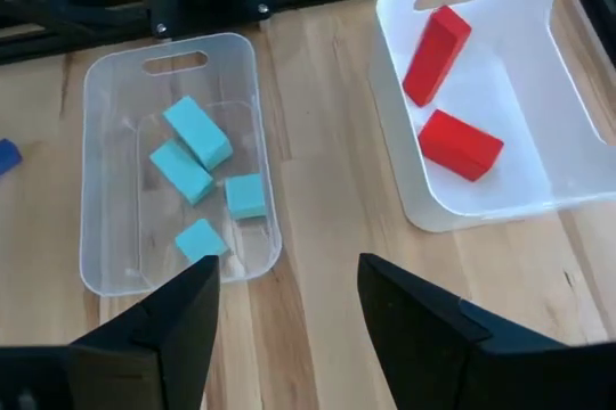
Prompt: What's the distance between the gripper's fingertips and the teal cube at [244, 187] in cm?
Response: about 20.1 cm

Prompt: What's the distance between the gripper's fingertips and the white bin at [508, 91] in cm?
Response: about 35.0 cm

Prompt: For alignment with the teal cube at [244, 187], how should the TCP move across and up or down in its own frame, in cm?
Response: left: 2.2 cm, down: 3.7 cm

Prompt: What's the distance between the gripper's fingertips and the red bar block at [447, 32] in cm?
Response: about 25.0 cm

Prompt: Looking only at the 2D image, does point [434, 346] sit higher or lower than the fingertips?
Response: lower

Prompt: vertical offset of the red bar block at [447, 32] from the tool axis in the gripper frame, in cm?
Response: up: 8.1 cm

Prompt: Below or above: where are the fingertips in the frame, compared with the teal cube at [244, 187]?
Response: below

